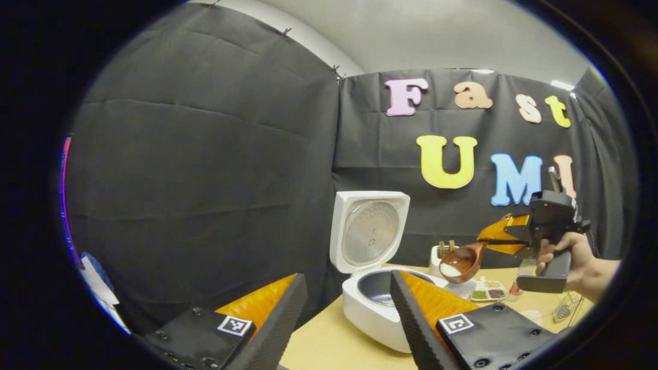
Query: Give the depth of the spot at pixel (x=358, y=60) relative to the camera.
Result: That's 106.5 inches.
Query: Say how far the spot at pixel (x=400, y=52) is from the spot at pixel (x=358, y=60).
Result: About 30.4 inches, straight-line.
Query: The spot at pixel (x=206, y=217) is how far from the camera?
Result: 24.4 inches or so.
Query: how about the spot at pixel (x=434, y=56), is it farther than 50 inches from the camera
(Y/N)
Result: Y.
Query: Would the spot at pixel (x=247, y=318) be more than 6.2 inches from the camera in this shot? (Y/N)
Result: N.
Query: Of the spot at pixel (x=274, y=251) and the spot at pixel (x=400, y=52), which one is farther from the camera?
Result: My answer is the spot at pixel (x=400, y=52).
